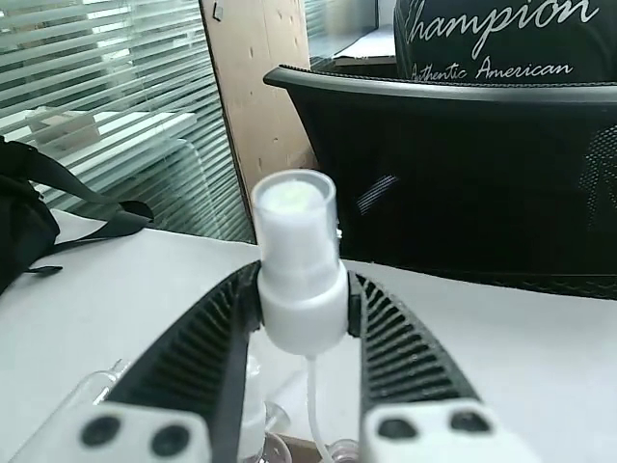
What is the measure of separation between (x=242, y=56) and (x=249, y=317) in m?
1.116

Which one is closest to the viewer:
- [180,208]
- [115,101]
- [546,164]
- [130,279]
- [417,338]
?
[417,338]

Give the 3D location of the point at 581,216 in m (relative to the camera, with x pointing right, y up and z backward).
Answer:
(0.282, 0.016, -0.462)

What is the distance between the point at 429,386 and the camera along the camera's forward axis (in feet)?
0.293

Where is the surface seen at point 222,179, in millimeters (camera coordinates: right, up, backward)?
(-270, 150, -1254)

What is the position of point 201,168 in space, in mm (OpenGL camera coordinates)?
(-307, 171, -1176)

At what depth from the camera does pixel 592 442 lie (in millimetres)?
291

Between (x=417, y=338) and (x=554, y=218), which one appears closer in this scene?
(x=417, y=338)

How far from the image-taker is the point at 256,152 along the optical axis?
124.0 centimetres

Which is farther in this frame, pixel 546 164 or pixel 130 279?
pixel 130 279

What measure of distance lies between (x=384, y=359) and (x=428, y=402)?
0.016 m

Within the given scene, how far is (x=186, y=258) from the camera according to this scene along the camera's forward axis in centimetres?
57.2

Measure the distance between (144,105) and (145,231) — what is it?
451 millimetres

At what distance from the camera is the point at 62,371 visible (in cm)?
40.9

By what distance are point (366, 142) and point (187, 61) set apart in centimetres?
76.6

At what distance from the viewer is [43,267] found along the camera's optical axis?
57.0cm

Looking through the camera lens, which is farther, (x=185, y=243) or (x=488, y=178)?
(x=185, y=243)

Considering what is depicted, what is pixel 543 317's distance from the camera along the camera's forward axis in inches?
15.72

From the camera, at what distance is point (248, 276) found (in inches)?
5.19

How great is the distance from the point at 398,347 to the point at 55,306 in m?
0.517

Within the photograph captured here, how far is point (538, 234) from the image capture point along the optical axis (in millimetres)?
485

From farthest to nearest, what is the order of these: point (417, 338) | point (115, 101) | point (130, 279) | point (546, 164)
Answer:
point (115, 101), point (130, 279), point (546, 164), point (417, 338)

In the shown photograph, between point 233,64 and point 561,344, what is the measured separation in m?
0.986
